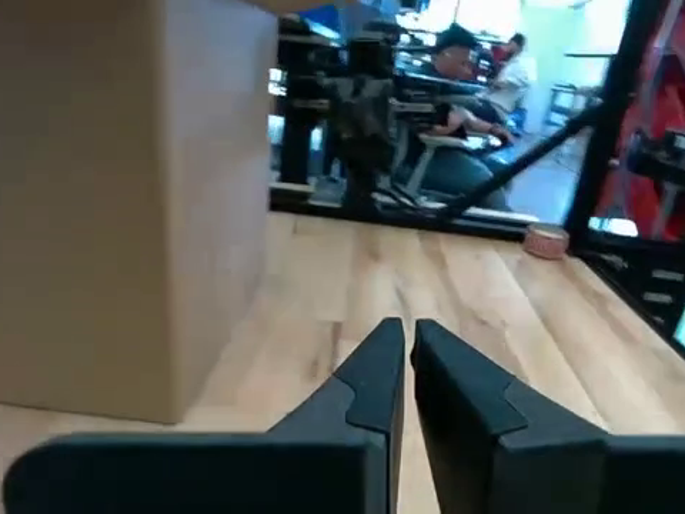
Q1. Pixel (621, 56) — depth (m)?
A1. Roughly 0.536 m.

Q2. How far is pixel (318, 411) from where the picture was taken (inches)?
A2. Roughly 2.5 in.

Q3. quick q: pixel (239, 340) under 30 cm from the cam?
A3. No.

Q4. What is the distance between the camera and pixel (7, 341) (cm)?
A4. Roughly 24.4 cm.

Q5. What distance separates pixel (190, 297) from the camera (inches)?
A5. Roughly 10.1 in.

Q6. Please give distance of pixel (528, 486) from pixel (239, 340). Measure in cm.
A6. Roughly 32.8 cm.

